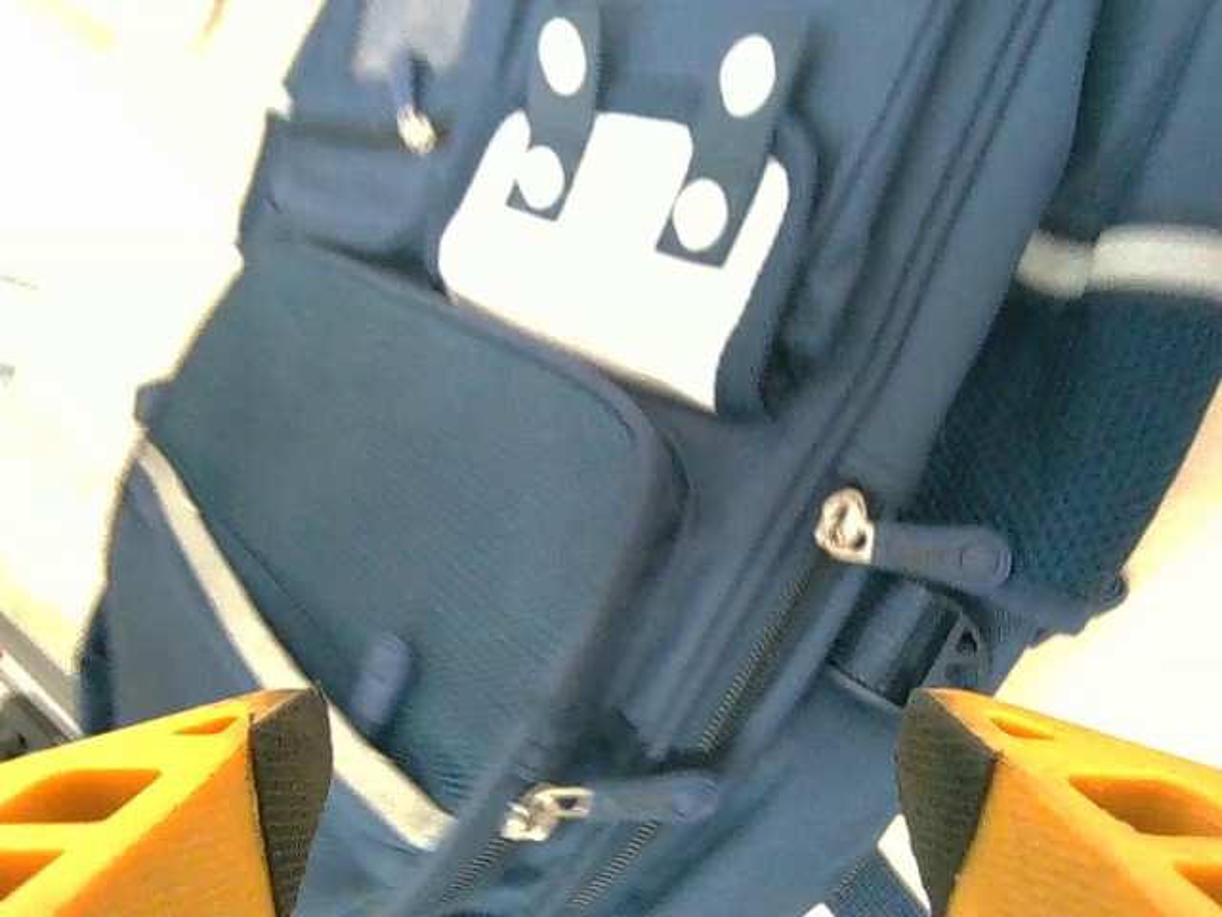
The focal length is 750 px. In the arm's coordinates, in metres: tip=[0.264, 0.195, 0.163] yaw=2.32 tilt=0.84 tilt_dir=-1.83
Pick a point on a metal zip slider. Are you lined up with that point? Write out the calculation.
Metal zip slider: at (969, 558)
Spot straight below the gripper: (809, 680)
Gap right in the image ≈ 0.034 m
Gap up in the image ≈ 0.026 m
Image right, in the arm's axes = (cos(yaw), sin(yaw)) = (cos(2.32), sin(2.32)) = (-0.681, 0.732)
Image up, in the arm's axes = (-sin(yaw), cos(yaw)) = (-0.732, -0.681)
Move = gap right × image right + gap up × image up = 0.034 × (-0.681, 0.732) + 0.026 × (-0.732, -0.681) = (-0.042, 0.007) m
Goal = tip + move = (0.264, 0.195) + (-0.042, 0.007) = (0.222, 0.202) m
Length of the move = √((-0.042)² + 0.007²) = 0.043 m
Lined up (within 0.02 m)? 0.043 ≥ 0.02, so no
